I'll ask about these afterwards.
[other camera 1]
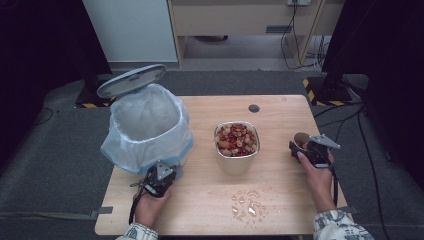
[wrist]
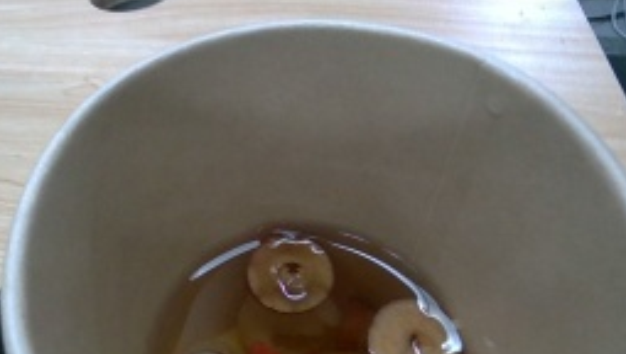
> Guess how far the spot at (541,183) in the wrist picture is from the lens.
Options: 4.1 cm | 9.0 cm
9.0 cm
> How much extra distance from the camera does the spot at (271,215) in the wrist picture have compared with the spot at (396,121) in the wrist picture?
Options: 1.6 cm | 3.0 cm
3.0 cm
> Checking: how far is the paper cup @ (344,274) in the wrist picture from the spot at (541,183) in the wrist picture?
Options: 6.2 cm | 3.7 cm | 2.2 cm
6.2 cm
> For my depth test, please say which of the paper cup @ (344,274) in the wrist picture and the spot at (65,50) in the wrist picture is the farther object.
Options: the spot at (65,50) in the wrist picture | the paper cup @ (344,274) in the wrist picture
the spot at (65,50) in the wrist picture
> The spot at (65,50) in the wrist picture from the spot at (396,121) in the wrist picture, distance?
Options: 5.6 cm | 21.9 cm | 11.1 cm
21.9 cm
